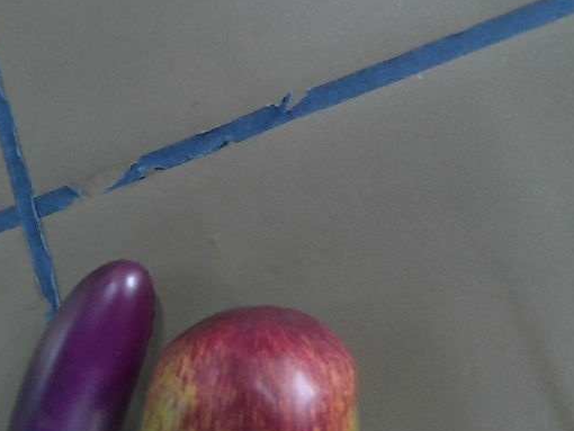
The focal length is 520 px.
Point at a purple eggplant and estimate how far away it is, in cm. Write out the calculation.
Pixel: (82, 371)
Endpoints: (35, 353), (134, 384)
Apparent size = sqrt((134 - 35)**2 + (384 - 353)**2) = 104 px
Actual size ~ 3.9 cm
Depth = focal length * actual size / apparent size = 520 * 3.9 / 104 = 19.5 cm
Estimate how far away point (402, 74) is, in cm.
21.4
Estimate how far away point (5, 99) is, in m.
0.251
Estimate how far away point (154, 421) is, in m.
0.154
